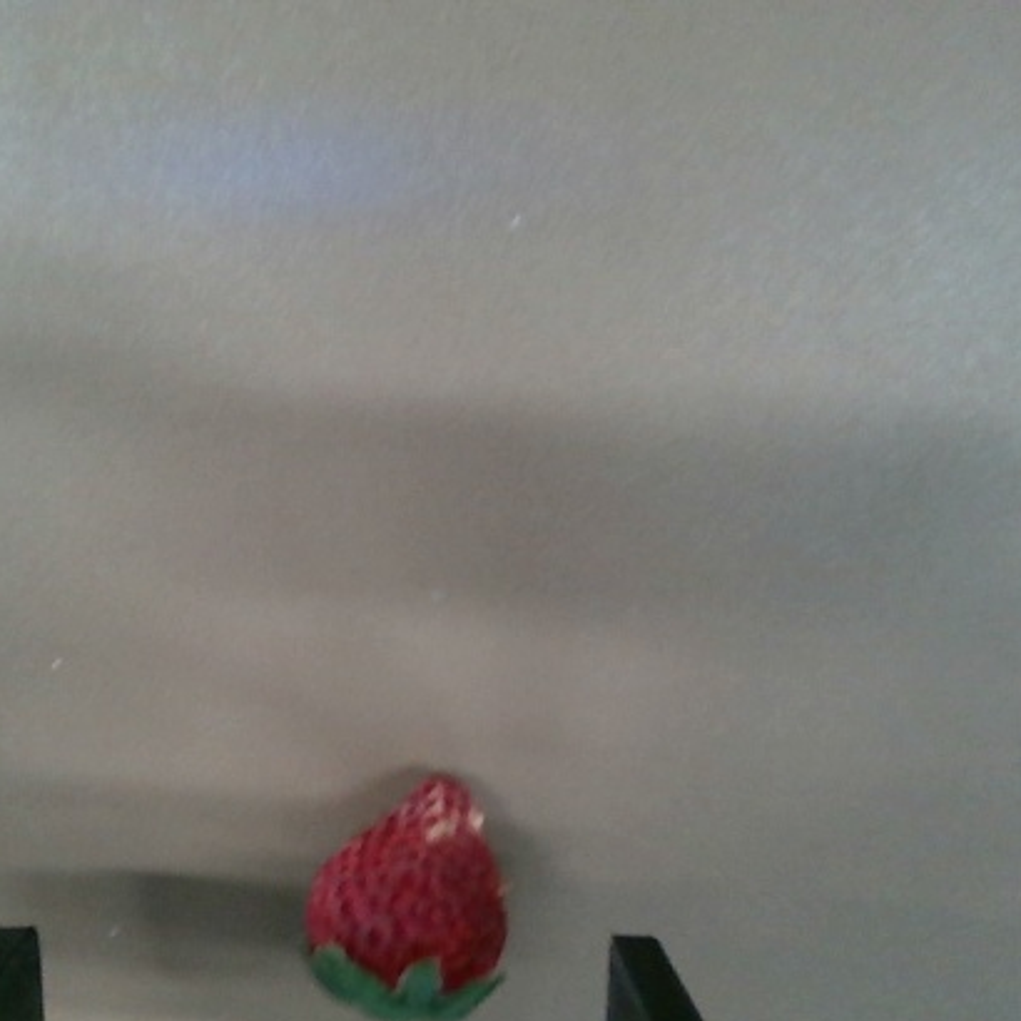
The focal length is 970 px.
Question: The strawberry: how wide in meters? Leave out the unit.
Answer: 0.032

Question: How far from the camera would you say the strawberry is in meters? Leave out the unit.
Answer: 0.145

